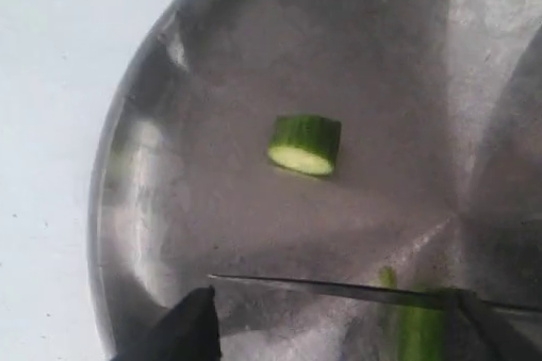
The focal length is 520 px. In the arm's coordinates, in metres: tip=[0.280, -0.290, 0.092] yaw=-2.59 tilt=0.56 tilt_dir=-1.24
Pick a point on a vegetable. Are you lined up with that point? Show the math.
Vegetable: at (420, 351)
Spot straight below the gripper: (308, 313)
Offset right in the image ≈ 0.032 m
Offset up in the image ≈ -0.010 m
Image right, in the arm's axes = (cos(yaw), sin(yaw)) = (cos(-2.59), sin(-2.59)) = (-0.852, -0.524)
Image up, in the arm's axes = (-sin(yaw), cos(yaw)) = (0.524, -0.852)
Move = offset right × image right + offset up × image up = 0.032 × (-0.852, -0.524) + (-0.010) × (0.524, -0.852) = (-0.033, -0.008) m
Goal = tip + move = (0.280, -0.290) + (-0.033, -0.008) = (0.247, -0.298) m
Length of the move = √((-0.033)² + (-0.008)²) = 0.034 m
Lined up (within 0.02 m)? 0.034 ≥ 0.02, so no
